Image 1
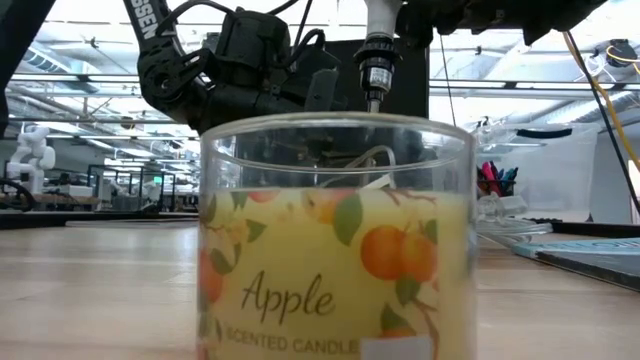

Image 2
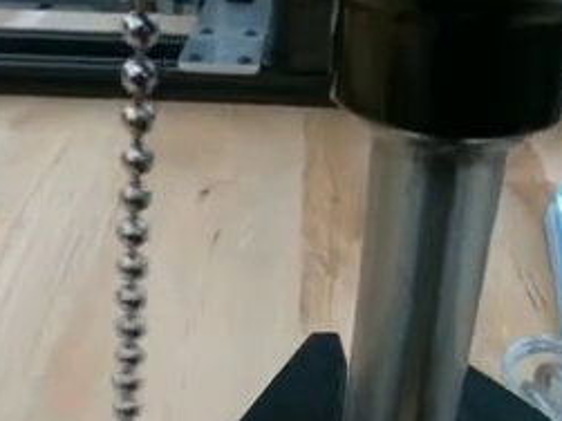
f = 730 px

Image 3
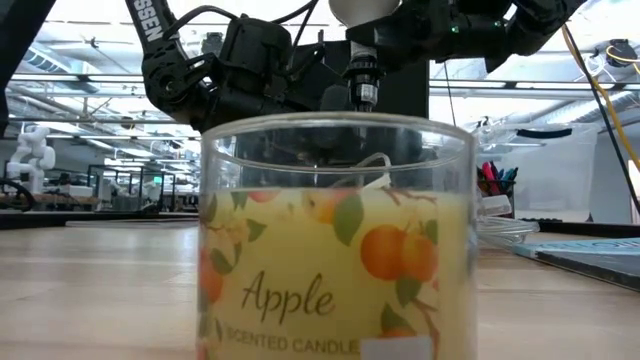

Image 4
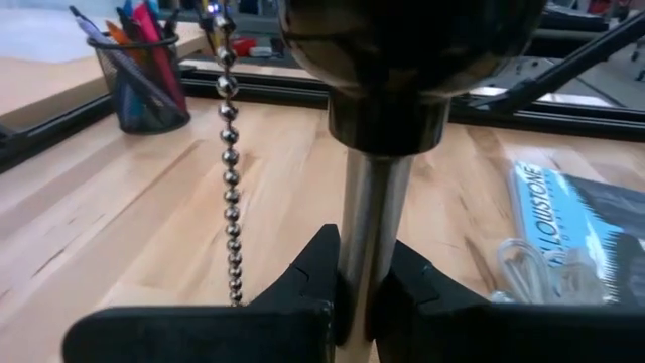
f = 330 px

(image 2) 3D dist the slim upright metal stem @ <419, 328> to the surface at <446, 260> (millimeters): 7
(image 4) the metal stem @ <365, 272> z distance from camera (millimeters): 72
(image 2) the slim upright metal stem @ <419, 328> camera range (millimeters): 67
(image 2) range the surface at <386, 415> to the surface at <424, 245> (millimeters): 18
